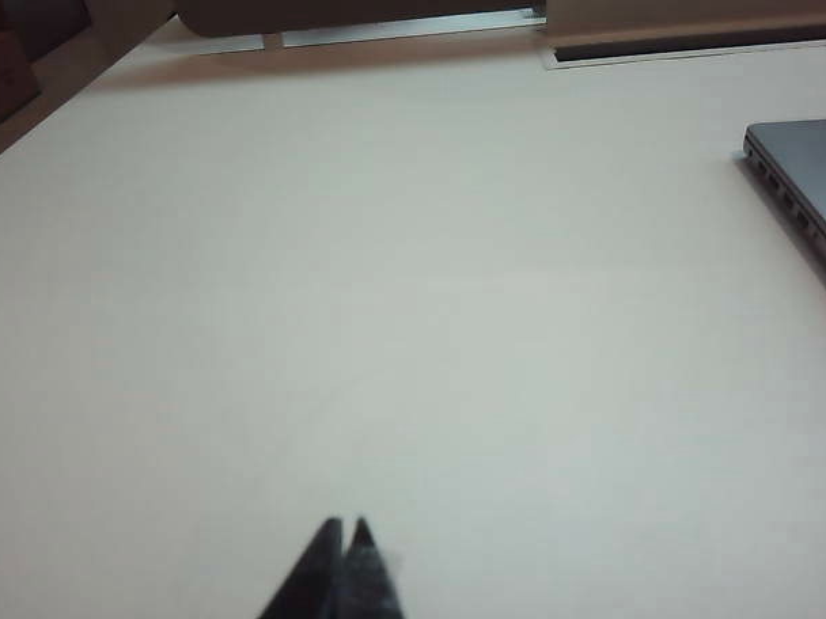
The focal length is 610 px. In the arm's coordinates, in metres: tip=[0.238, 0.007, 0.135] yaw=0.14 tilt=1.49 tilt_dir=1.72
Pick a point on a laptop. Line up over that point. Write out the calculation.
Laptop: at (792, 186)
Spot straight below the gripper: below the image
Gap right in the image ≈ 0.216 m
Gap up in the image ≈ 0.270 m
Image right, in the arm's axes = (cos(yaw), sin(yaw)) = (cos(0.14), sin(0.14)) = (0.990, 0.140)
Image up, in the arm's axes = (-sin(yaw), cos(yaw)) = (-0.140, 0.990)
Move = gap right * image right + gap up * image up = 0.216 * (0.990, 0.140) + 0.270 * (-0.140, 0.990) = (0.176, 0.298) m
New position = tip + move = (0.238, 0.007) + (0.176, 0.298) = (0.414, 0.305) m
Distance to move = sqrt(0.176^2 + 0.298^2) = 0.346 m
Already lined up (within 0.02 m)? 0.346 >= 0.02, so no
